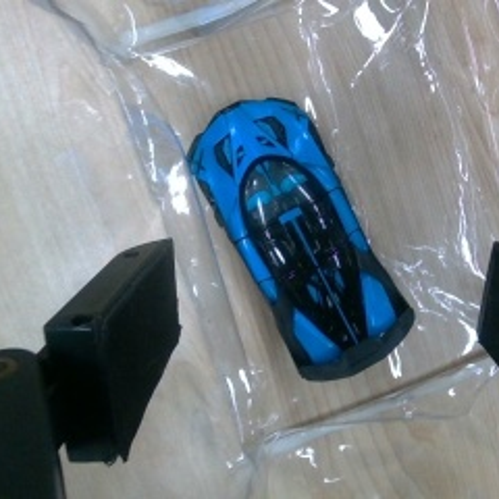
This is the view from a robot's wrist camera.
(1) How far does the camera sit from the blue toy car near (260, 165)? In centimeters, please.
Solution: About 22.8 cm.
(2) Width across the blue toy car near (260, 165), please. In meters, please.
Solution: Just about 0.061 m.
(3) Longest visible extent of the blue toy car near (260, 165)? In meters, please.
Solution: Maybe 0.150 m.
